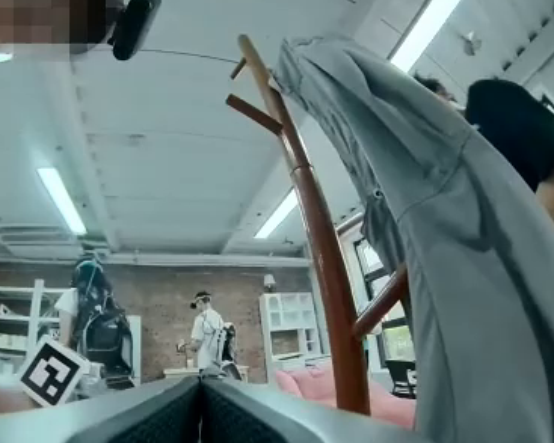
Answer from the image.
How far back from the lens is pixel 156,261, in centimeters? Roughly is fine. 331 cm
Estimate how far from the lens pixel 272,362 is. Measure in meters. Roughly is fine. 3.46 m
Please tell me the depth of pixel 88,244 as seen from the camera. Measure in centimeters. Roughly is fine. 263 cm
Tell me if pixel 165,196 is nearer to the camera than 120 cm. No
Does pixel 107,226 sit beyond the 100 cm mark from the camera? Yes
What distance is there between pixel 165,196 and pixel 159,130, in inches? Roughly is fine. 38 in
